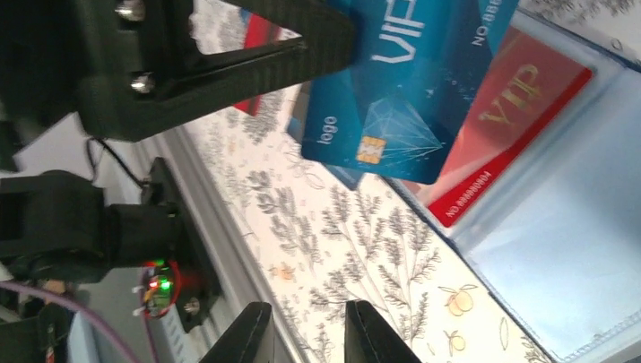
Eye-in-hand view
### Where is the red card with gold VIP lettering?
The red card is in a compartment of the pale blue tray.

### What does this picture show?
A black robot gripper holds a blue card over a table with a floral cover, near a pale tray with a red card in it.

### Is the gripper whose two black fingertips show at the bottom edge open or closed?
Open

### Quick one: depth of the blue VIP card at (400, 73) (cm)?
12.1 cm.

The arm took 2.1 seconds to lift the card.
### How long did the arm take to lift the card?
2.1 seconds

